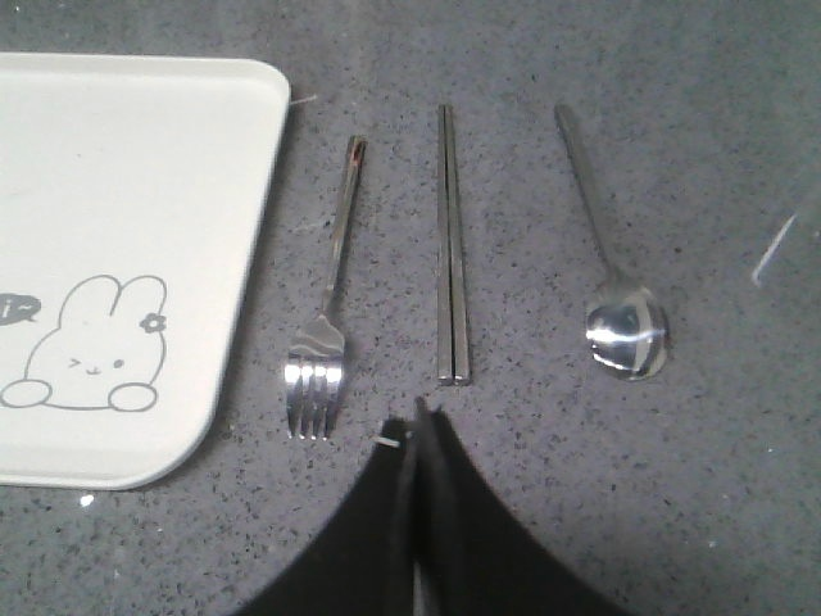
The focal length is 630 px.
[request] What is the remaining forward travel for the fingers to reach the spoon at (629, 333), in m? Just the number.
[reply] 0.168
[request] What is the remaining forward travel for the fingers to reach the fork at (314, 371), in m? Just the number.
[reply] 0.151
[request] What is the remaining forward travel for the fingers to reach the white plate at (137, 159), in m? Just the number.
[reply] 0.261
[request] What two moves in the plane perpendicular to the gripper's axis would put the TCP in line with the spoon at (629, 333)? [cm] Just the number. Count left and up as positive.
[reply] [-9.8, -4.8]
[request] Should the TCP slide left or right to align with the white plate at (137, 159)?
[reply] left
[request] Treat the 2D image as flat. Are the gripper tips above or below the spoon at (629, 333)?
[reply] below
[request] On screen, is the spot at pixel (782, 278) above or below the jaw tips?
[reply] above
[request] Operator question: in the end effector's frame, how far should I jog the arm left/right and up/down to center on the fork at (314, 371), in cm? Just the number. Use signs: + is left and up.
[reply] [4.5, -5.9]
